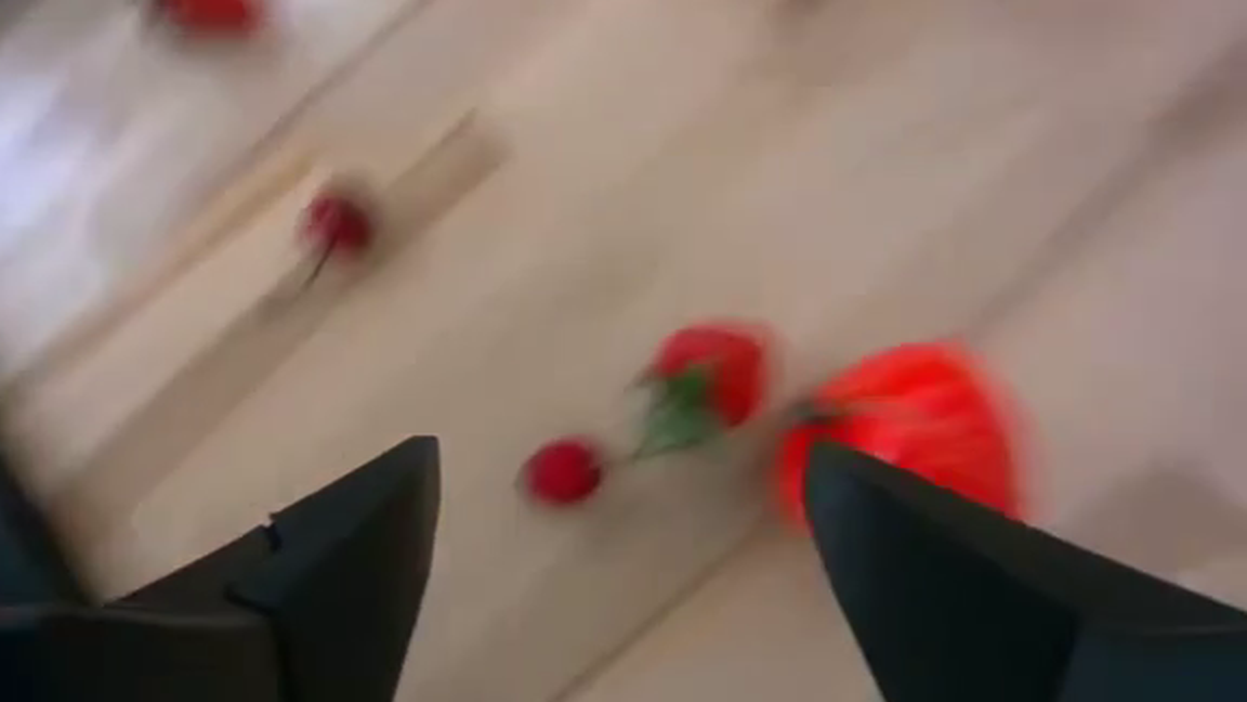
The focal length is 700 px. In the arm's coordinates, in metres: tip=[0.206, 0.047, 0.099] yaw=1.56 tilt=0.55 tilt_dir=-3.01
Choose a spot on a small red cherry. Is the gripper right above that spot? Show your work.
Small red cherry: pixel (561, 475)
Spot straight below the gripper: (626, 477)
Offset right in the image: about -0.019 m
Offset up in the image: about 0.001 m
Image right, in the arm's axes = (cos(yaw), sin(yaw)) = (cos(1.56), sin(1.56)) = (0.011, 1.000)
Image up, in the arm's axes = (-sin(yaw), cos(yaw)) = (-1.000, 0.011)
Move = offset right * image right + offset up * image up = -0.019 * (0.011, 1.000) + 0.001 * (-1.000, 0.011) = (-0.001, -0.019) m
New position = tip + move = (0.206, 0.047) + (-0.001, -0.019) = (0.205, 0.028) m
Distance to move = sqrt((-0.001)^2 + (-0.019)^2) = 0.019 m
Lined up (within 0.02 m)? 0.019 < 0.02, so yes
